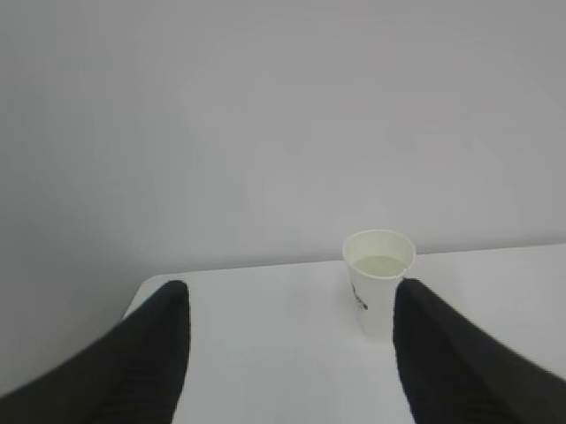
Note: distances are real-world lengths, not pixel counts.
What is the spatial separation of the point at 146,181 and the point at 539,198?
551 millimetres

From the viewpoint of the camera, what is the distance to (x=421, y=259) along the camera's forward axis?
634 millimetres

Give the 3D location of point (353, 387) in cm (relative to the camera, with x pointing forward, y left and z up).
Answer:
(46.9, -7.5, -20.3)

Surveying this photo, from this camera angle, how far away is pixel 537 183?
594 millimetres

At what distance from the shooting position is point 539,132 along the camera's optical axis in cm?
55.4

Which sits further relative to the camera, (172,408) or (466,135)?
(466,135)

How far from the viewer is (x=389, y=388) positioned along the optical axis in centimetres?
46.1

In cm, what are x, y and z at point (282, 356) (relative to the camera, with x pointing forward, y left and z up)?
(52.1, 0.1, -19.0)

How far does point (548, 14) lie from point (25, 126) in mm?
651

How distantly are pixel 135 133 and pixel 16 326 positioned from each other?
303 millimetres

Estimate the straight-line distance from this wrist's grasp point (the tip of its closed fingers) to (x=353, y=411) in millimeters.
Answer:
380

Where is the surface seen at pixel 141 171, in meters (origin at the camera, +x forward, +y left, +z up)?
(0.618, 0.200, 0.037)

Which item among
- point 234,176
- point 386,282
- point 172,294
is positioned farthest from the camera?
point 234,176

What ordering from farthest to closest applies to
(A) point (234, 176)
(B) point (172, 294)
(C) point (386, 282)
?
(A) point (234, 176) → (C) point (386, 282) → (B) point (172, 294)

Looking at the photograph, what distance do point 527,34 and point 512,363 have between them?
51.8 centimetres

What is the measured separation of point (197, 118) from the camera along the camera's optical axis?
0.568m

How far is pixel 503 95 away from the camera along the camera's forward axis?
530mm

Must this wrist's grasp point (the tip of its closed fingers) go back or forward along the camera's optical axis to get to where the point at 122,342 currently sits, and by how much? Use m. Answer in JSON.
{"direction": "back", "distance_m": 0.035}

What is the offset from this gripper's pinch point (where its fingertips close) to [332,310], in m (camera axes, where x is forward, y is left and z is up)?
(0.454, -0.063, -0.117)

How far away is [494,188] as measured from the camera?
603 millimetres

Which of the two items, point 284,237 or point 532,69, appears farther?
point 284,237

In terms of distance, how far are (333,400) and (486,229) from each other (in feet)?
1.141

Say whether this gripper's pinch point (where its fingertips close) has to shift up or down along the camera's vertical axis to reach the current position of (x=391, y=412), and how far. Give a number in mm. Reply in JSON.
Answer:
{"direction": "down", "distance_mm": 182}

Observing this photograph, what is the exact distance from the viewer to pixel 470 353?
0.081m

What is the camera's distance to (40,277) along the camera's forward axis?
0.623 meters

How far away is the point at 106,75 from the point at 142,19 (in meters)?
0.087

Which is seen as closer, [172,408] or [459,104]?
[172,408]
